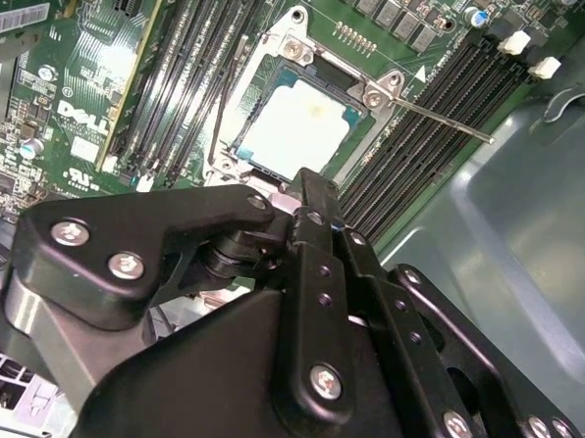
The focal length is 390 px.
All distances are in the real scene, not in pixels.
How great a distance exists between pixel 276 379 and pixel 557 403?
11.9cm

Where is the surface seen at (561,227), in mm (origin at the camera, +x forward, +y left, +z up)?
(160, -111, -4)

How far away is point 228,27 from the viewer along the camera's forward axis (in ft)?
0.583

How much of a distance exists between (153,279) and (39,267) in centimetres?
1.8

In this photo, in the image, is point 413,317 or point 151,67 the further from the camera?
point 151,67

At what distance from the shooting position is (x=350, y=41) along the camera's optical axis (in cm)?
18.4

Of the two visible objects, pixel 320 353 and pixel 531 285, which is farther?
pixel 531 285

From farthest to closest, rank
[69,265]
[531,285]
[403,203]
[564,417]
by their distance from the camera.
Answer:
[403,203] → [531,285] → [564,417] → [69,265]

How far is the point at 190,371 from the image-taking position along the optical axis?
0.061 m

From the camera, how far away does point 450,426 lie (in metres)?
0.067

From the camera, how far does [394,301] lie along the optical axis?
0.095 m

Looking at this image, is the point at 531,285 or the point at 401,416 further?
the point at 531,285

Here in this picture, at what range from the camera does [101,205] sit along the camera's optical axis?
7.8 centimetres

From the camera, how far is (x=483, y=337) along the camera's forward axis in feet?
0.348

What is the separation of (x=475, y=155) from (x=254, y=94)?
0.128 metres

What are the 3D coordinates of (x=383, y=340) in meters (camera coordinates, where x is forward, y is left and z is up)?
(0.086, -0.020, -0.027)

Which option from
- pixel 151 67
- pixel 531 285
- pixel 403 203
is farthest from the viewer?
pixel 403 203

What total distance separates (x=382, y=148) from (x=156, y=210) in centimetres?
15.7

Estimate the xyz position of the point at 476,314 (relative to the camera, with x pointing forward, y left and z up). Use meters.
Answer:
(0.175, -0.082, -0.043)

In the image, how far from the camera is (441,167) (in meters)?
0.218

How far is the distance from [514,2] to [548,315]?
139mm

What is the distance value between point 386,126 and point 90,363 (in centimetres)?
18.4

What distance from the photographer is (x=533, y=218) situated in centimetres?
17.4
